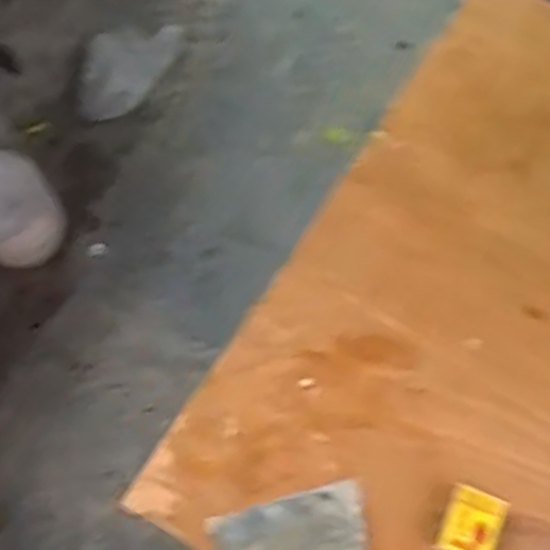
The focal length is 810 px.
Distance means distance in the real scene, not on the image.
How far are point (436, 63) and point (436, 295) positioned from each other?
201 mm

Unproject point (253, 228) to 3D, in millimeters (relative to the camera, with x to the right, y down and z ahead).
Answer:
(-41, -85, 1497)

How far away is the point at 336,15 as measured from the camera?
1.60 metres

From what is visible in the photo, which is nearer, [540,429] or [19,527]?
[540,429]

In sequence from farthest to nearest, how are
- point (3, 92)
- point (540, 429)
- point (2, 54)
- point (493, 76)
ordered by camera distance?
point (3, 92) > point (2, 54) > point (493, 76) > point (540, 429)

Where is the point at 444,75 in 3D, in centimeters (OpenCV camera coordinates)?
(14.1, -16.6, 69.3)

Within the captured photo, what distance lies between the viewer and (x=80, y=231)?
146.9 cm

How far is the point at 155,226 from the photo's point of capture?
1498 millimetres

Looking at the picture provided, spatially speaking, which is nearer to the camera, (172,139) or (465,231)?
(465,231)

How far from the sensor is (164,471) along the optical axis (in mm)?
603

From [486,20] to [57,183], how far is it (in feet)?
3.16

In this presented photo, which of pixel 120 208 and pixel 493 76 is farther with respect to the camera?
pixel 120 208

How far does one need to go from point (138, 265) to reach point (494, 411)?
0.97m

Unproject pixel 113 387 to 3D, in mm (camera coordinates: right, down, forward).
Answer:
(-287, 199, 1417)

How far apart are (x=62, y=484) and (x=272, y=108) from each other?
782 mm

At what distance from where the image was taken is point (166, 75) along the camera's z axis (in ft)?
5.11

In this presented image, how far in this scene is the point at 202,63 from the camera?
1.57m

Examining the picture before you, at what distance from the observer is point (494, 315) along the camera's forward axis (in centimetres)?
63.8

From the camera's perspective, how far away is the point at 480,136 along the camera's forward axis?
68.2 cm

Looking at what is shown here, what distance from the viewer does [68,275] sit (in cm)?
145.8

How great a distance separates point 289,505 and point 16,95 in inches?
45.74

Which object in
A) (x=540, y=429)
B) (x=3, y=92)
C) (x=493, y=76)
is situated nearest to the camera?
(x=540, y=429)

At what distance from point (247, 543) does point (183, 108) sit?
1100 millimetres
